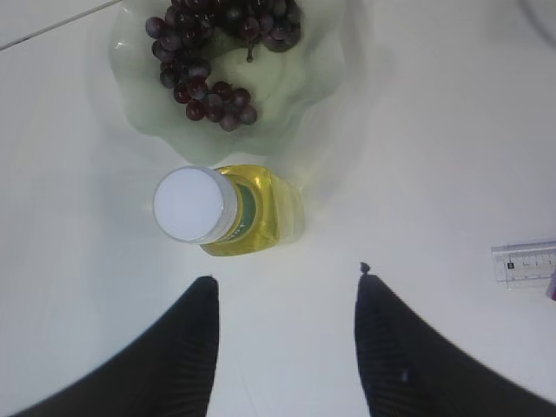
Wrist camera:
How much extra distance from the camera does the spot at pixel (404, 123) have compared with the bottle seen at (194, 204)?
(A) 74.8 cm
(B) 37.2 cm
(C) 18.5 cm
(C)

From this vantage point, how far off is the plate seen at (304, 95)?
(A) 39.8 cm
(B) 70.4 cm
(A)

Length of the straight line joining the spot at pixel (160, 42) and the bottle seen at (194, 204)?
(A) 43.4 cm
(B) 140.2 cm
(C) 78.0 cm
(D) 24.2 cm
(D)

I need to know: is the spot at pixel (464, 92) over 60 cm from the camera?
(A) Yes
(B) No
(B)

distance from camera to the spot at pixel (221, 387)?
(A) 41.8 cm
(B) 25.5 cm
(A)

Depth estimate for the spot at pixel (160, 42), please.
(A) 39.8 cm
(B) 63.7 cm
(A)

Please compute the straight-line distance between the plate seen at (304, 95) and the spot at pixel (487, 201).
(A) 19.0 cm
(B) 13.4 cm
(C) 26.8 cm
(A)

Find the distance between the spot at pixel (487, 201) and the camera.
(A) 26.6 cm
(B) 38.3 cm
(B)

